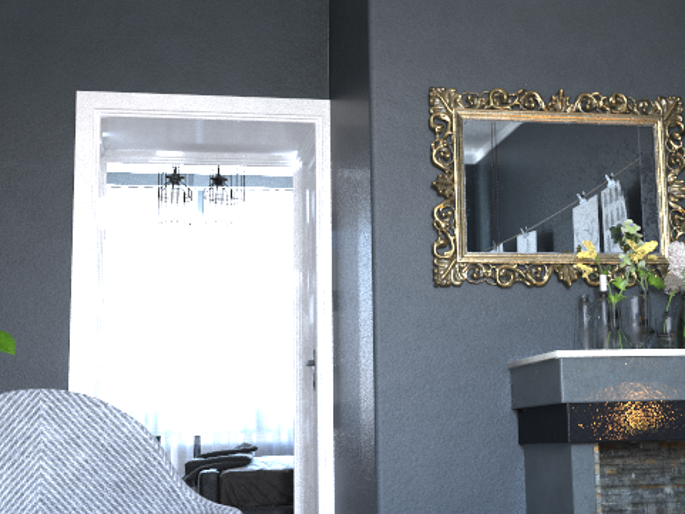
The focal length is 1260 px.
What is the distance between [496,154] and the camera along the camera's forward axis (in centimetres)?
482

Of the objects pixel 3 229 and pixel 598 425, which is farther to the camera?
pixel 3 229

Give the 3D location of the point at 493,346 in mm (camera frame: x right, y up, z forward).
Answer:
(567, -337, 4727)

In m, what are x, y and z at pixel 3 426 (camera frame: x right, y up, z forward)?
(-0.65, -0.33, 2.52)

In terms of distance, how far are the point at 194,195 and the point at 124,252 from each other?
72cm

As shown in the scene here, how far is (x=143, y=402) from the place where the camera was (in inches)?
398

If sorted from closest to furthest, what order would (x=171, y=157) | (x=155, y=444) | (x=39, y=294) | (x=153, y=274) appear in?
(x=155, y=444)
(x=39, y=294)
(x=171, y=157)
(x=153, y=274)

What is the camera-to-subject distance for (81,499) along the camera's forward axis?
2539 millimetres

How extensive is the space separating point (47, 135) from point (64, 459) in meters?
3.41

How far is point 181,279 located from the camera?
10.3 meters

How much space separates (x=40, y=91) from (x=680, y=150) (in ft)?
9.29

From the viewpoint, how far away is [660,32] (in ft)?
16.5

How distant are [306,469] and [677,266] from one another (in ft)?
8.99

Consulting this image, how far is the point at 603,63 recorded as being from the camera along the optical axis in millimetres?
4966

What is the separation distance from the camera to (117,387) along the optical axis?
1011 cm

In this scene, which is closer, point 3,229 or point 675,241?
point 675,241

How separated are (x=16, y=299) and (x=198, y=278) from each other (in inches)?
202

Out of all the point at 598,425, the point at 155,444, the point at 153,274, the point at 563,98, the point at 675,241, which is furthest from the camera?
the point at 153,274

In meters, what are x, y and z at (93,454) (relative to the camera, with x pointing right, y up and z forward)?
(-0.49, -0.39, 2.56)

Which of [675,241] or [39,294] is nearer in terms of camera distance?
[675,241]

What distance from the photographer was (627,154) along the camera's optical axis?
490 centimetres

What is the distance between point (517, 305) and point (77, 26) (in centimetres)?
248

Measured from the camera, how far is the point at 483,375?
15.4ft
